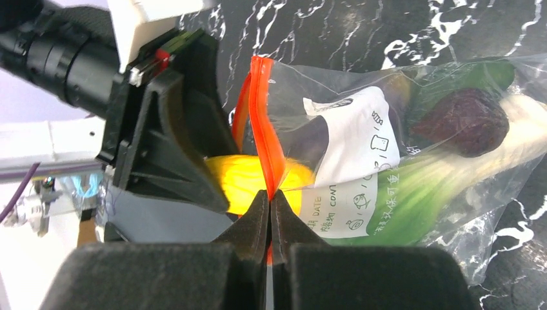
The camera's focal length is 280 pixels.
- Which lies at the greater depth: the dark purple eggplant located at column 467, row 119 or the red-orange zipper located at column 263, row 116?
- the dark purple eggplant
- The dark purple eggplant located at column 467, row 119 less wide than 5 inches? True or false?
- true
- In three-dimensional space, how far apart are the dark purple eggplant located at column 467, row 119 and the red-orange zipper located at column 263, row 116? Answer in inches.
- approximately 9.0 inches
